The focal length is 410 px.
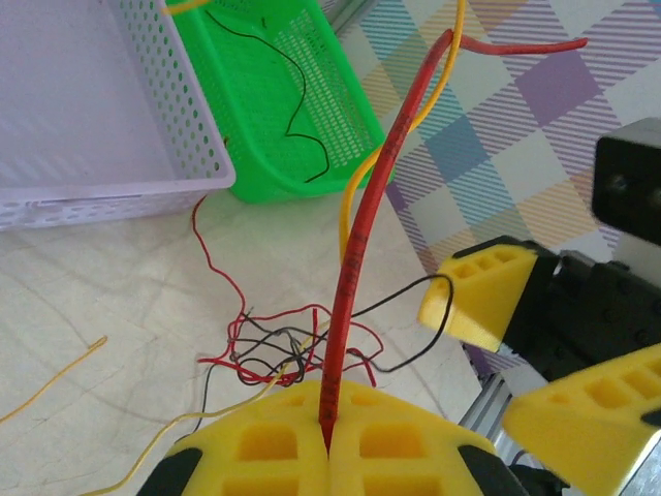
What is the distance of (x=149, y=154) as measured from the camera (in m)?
0.42

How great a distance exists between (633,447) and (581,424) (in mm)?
13

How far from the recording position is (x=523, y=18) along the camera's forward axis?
610mm

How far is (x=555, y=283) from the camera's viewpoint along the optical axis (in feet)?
0.69

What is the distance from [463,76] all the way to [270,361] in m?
0.56

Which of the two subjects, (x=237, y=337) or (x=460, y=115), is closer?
(x=237, y=337)

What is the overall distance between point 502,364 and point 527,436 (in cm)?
67.8

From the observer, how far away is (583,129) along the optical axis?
59.3 centimetres

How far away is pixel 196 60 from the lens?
412 millimetres

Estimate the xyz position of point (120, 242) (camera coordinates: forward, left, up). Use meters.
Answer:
(0.363, 0.184, 0.006)

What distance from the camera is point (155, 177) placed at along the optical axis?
41.2cm

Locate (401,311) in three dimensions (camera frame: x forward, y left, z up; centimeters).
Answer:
(61.3, -11.6, -9.4)

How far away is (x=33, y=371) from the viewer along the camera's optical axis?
0.28m

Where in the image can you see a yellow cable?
(351, 196)

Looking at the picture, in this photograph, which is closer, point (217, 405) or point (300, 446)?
point (300, 446)

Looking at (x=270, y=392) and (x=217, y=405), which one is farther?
(x=270, y=392)

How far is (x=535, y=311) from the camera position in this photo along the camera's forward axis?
0.21m

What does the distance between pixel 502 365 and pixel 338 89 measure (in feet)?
1.84

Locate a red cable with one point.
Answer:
(362, 227)
